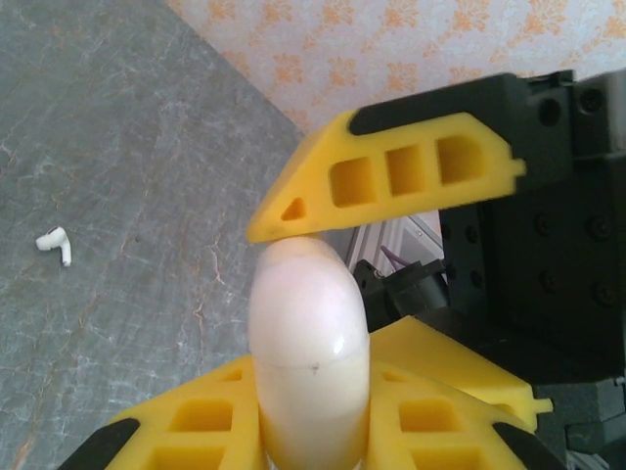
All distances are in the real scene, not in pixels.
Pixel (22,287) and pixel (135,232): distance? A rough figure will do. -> 10 centimetres or so.
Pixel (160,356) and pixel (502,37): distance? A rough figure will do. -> 59 centimetres or so.
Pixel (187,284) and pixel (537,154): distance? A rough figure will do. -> 35 centimetres or so.
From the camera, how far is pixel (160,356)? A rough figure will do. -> Maybe 33 centimetres.
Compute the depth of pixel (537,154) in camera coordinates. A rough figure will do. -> The depth is 8 centimetres.
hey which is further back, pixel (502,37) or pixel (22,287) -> The farther one is pixel (502,37).
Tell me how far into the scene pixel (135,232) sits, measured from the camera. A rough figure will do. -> Depth: 37 centimetres.
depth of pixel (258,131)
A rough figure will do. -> Maybe 57 centimetres.
